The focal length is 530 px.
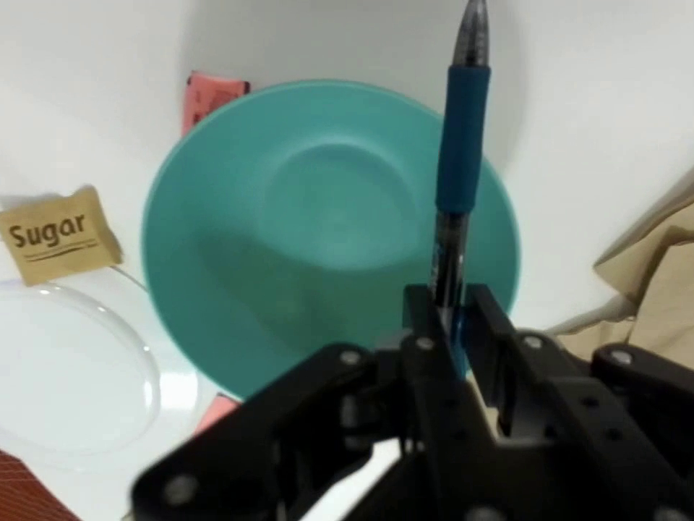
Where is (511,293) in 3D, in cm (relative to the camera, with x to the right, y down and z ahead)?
(7.3, 1.5, 23.5)

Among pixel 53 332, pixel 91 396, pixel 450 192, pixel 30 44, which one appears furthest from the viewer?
pixel 91 396

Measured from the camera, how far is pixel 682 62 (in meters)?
0.252

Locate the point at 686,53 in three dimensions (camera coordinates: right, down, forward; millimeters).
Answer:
(160, -98, 250)

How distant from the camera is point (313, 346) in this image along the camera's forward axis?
11.82 inches

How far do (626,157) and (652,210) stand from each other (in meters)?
0.034

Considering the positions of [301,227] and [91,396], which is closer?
[301,227]

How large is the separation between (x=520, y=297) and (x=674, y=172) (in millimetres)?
102

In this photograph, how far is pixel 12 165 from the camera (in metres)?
0.294

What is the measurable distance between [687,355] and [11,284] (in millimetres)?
403

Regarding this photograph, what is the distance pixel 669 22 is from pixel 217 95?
0.708ft

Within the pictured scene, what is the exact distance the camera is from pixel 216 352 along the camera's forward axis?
0.885ft

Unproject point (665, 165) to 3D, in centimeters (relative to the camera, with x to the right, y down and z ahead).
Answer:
(16.4, -4.9, 27.3)

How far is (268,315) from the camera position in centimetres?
29.8

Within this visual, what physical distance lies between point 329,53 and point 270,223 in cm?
9.4

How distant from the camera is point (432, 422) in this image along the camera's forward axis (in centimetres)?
9.1

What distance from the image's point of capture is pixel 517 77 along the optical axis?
0.845 ft

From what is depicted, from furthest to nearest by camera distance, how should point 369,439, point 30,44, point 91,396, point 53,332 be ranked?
point 91,396 → point 53,332 → point 30,44 → point 369,439

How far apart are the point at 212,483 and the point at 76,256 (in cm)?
26.0

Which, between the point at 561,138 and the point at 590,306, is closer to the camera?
the point at 561,138

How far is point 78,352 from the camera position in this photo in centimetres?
34.1

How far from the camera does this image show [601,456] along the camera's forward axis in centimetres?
8.2

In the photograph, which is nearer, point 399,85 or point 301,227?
point 399,85
